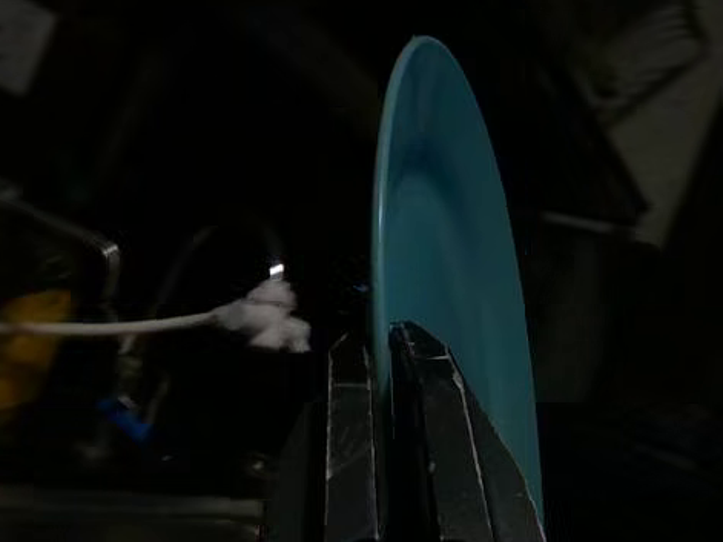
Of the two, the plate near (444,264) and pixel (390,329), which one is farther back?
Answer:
The plate near (444,264).
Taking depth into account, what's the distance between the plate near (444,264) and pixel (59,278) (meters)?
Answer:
Approximately 0.485 m.
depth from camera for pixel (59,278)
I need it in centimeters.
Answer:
Approximately 58.6 cm.
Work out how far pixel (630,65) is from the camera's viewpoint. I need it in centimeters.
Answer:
Approximately 85.4 cm.
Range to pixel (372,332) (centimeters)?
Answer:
Approximately 10.1 cm.
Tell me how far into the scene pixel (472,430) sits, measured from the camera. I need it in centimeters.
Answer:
Approximately 8.0 cm.
